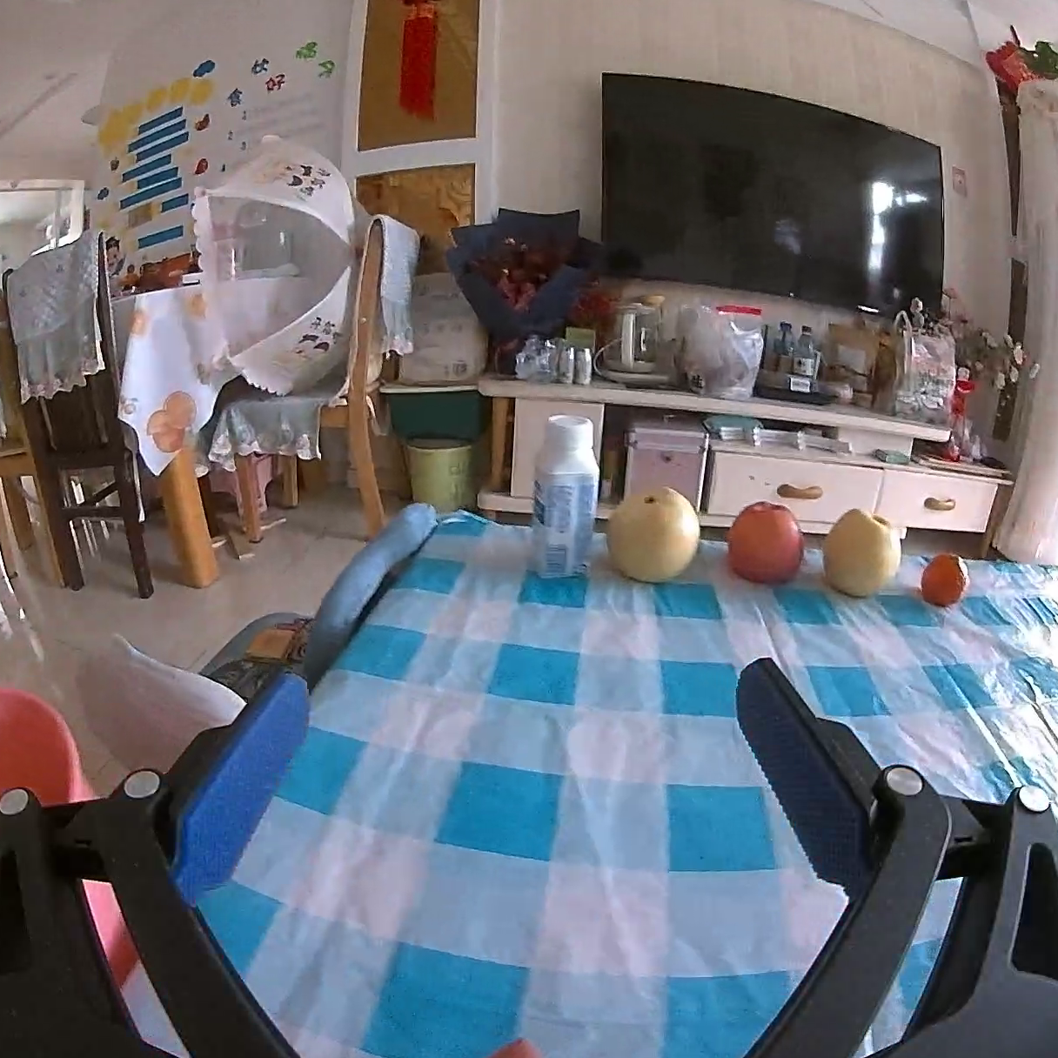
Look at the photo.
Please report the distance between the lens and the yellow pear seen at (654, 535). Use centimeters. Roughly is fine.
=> 43 cm
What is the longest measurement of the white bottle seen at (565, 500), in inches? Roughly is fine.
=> 5 in
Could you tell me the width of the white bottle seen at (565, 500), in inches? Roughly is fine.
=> 2 in
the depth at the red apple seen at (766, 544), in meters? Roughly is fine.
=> 0.44 m
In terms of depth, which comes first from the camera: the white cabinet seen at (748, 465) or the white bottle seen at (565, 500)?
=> the white bottle
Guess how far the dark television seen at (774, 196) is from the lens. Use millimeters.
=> 1308 mm
